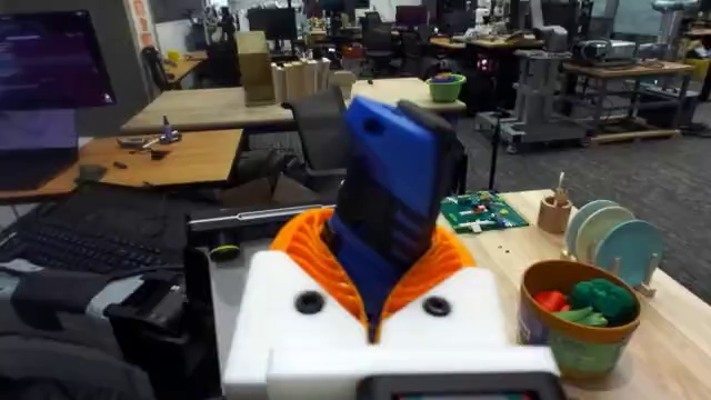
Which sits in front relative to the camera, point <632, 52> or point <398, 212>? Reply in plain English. Point <398, 212> is the nearer one.
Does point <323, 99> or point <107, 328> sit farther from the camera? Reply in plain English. Point <323, 99>, I'd say.
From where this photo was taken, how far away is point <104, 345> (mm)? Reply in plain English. 372mm from the camera.
